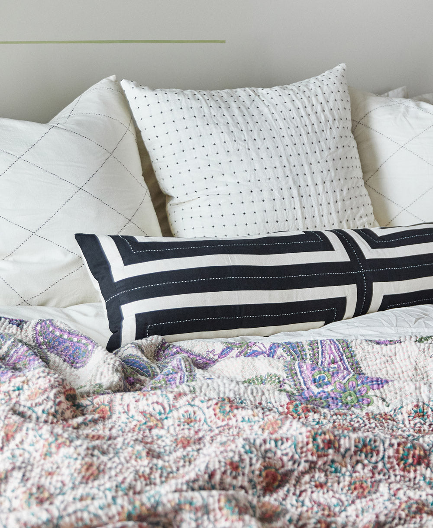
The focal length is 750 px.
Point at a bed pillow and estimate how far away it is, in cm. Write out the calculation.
Pixel: (254, 156)
Edge pixels: (144, 143), (360, 170)
Apparent size = √((360 − 144)² + (170 − 143)²) = 218 px
Actual size ≈ 48.0 cm
Distance = focal length × actual size / apparent size = 750 × 48.0 / 218 = 165.1 cm
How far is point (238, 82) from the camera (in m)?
2.086
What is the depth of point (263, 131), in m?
1.677
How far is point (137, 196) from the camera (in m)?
1.628
